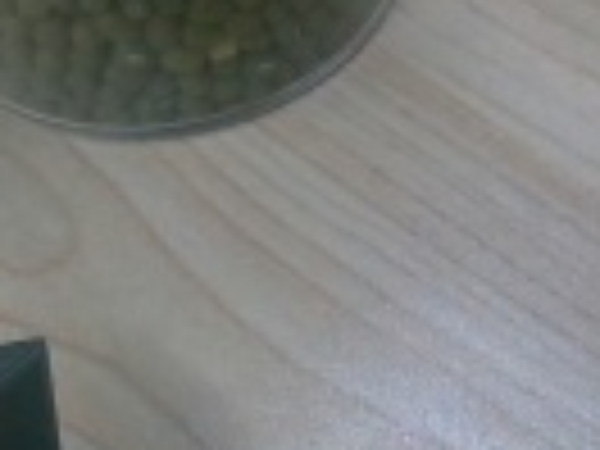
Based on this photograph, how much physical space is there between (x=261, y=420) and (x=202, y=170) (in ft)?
0.102

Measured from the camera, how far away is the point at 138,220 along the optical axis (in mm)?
112

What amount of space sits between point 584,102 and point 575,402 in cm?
3.7

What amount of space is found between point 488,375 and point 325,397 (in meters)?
0.016

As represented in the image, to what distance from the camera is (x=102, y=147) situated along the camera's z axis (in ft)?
0.387

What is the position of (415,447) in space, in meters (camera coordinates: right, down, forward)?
(0.011, 0.021, 0.093)

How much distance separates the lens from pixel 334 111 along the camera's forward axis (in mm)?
116

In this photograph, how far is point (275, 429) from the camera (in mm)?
96

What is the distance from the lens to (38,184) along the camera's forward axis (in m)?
0.117

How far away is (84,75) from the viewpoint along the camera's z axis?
111 millimetres

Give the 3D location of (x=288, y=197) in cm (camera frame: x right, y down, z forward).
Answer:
(-0.1, -0.3, 11.0)

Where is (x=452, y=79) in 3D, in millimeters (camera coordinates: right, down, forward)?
(18, -17, 116)

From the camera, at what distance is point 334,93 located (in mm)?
117

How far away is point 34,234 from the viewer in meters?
0.113

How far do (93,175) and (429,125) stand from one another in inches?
1.50

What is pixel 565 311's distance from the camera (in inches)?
3.86

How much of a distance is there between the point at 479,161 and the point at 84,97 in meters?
0.044

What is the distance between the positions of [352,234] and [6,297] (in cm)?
3.7
